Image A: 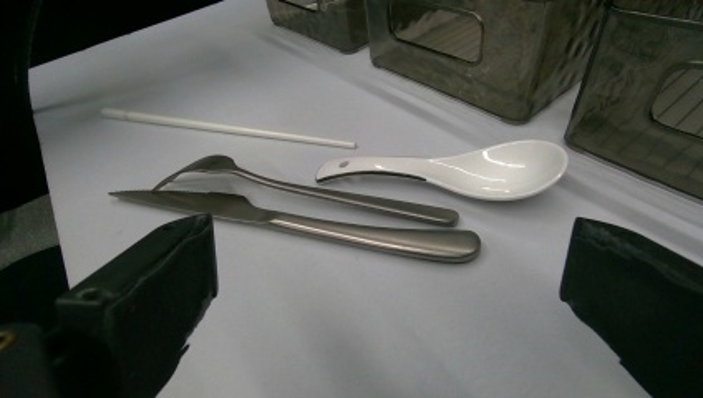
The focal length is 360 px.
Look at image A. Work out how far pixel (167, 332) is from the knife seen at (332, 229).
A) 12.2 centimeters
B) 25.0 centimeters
A
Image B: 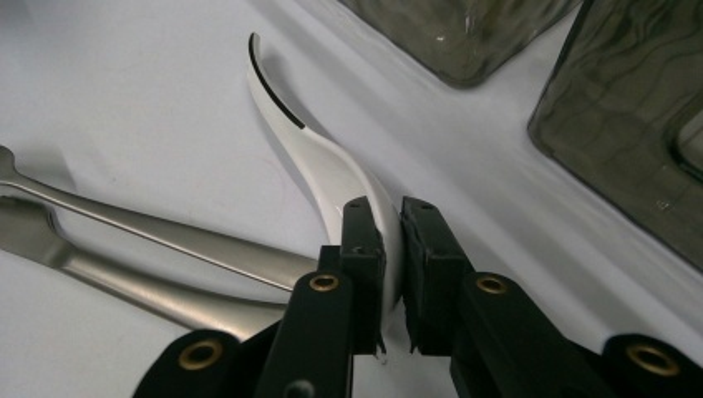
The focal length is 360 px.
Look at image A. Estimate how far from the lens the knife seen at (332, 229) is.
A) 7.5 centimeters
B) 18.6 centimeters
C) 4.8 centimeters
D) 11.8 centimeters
B
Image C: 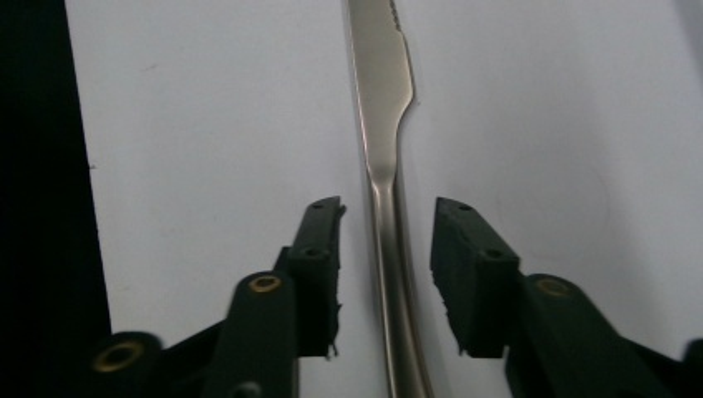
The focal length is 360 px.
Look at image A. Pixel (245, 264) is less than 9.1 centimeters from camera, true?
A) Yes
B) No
B
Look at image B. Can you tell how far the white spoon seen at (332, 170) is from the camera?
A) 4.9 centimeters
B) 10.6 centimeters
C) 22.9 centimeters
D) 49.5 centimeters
B
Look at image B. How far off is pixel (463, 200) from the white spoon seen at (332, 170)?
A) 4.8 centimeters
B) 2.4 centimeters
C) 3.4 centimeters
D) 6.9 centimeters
A
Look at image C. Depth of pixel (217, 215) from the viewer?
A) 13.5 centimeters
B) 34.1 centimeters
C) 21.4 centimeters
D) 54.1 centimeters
A
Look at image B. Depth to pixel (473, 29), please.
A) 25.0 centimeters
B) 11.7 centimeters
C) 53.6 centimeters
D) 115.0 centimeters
B
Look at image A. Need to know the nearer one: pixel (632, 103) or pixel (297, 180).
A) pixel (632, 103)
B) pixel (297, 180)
A
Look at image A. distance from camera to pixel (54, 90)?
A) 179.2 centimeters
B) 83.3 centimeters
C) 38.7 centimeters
C
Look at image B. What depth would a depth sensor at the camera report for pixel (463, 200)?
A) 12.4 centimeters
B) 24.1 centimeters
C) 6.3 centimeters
A
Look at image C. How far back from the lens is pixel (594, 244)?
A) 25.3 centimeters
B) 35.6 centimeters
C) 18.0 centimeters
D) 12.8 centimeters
D
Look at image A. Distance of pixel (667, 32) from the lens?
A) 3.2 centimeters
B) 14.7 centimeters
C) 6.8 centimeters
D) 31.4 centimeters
B
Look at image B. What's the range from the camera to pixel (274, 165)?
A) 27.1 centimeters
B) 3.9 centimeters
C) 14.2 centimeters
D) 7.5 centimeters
C
